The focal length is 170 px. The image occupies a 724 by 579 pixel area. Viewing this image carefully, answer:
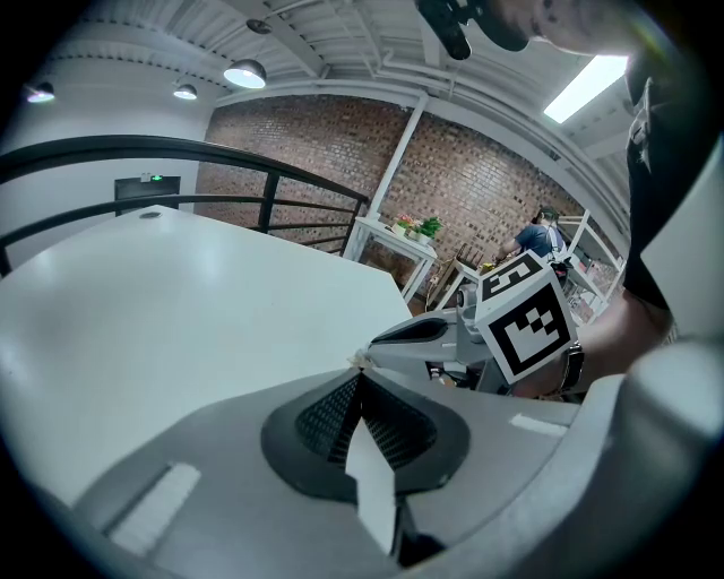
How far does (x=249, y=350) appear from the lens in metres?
0.16

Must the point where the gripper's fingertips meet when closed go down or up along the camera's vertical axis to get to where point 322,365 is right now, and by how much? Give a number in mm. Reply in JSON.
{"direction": "down", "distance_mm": 38}

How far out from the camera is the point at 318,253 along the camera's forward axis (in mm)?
450

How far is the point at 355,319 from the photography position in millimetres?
282

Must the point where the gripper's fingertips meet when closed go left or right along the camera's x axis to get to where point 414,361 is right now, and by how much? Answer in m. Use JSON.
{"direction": "right", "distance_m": 0.040}

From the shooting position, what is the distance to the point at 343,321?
0.27 metres

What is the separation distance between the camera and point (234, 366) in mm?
141

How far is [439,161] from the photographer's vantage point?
1.75 meters

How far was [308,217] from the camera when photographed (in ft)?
8.57

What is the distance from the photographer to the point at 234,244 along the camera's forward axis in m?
0.32

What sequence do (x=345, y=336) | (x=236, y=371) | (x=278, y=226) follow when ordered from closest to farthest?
(x=236, y=371), (x=345, y=336), (x=278, y=226)

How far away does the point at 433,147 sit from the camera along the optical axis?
5.615 feet

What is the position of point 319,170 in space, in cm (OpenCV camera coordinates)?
(-66.5, -180.3, 228.5)

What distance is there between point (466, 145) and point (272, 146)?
123.16 inches

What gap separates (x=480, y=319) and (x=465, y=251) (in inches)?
92.56

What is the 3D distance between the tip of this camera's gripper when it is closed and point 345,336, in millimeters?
138

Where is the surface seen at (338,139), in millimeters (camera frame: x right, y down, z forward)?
(-354, -2168, 2034)

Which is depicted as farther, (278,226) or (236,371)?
(278,226)

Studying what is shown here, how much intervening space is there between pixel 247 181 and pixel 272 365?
13.453 ft

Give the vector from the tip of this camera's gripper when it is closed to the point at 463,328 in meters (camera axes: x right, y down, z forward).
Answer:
(0.084, -0.016, 0.032)

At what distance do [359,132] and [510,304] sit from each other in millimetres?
2858

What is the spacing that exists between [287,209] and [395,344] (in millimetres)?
3174

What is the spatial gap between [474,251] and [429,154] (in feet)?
4.53

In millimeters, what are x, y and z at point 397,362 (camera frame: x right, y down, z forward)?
(35, 75, 162)

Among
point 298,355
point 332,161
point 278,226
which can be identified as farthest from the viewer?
point 332,161

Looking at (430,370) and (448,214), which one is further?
(448,214)

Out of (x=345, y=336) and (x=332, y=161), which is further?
(x=332, y=161)
